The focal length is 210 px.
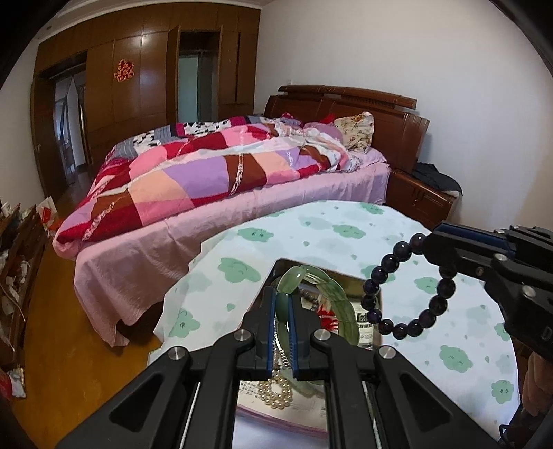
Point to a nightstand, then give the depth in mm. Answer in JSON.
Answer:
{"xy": [425, 200], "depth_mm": 1196}

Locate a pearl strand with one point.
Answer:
(276, 392)

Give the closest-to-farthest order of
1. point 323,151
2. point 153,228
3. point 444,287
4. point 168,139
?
point 444,287 → point 153,228 → point 323,151 → point 168,139

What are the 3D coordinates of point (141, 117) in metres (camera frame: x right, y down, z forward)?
(-1.859, -1.635, 2.090)

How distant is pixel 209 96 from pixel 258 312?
3524 mm

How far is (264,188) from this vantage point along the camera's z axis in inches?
35.86

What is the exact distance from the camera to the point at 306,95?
198.5cm

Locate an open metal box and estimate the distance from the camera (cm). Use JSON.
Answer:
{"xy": [372, 340], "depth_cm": 22.1}

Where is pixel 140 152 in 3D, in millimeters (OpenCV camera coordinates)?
(-896, -559, 1088)

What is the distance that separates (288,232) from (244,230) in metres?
0.083

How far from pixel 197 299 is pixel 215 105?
3190 millimetres

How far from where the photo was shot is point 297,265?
0.283 metres

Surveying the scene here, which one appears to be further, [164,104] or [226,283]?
[164,104]

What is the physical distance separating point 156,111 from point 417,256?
321.6 cm

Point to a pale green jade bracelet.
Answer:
[340,294]

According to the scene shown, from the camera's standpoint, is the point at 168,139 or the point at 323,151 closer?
the point at 323,151

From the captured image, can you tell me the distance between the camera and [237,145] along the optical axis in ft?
3.386

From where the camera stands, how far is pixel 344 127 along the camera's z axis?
4.931 feet

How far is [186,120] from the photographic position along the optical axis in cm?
309.2

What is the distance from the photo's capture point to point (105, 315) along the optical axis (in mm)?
574

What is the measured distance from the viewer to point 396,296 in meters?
0.289
